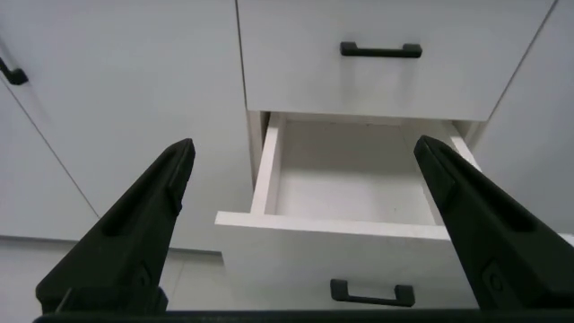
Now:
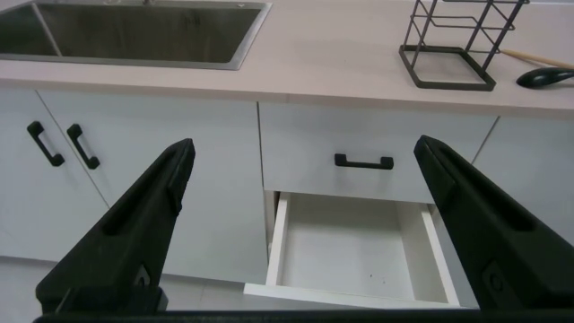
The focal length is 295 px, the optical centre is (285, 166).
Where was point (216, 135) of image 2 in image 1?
[178, 18]
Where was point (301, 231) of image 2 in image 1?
[297, 177]
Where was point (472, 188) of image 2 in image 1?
on the gripper
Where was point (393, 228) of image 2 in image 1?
[410, 172]
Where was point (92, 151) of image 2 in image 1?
[15, 60]
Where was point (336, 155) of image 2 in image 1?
[343, 44]
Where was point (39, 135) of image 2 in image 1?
out of view
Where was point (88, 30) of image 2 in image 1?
out of view
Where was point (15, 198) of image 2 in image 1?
out of view
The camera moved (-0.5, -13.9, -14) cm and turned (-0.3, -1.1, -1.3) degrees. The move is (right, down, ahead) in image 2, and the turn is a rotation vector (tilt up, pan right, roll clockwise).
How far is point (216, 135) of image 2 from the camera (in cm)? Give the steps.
Same point in image 1: (178, 18)
Lens distortion: small
Without the rotation = (178, 18) rotated by (0.3, 1.1, 1.3) degrees = (187, 15)
Shift in y = 15 - 135 = -120 px
Pixels from centre = 15 - 166 = -151 px
Depth = (focal length × move down - pixels from centre × move ahead) / shift = (295 × (-13.9) - (-151) × (-14)) / (-120) = (-4100.5 - 2114) / (-120) = -6214.5 / (-120) = 51.8 cm
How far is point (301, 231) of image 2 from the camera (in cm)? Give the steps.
Same point in image 1: (297, 177)
Lens distortion: small
Without the rotation = (297, 177) rotated by (0.3, 1.1, 1.3) degrees = (302, 176)
Shift in y = 176 - 231 = -55 px
Pixels from centre = 176 - 166 = 10 px
Depth = (focal length × move down - pixels from centre × move ahead) / shift = (295 × (-13.9) - 10 × (-14)) / (-55) = (-4100.5 - (-140)) / (-55) = -3960.5 / (-55) = 72.0 cm
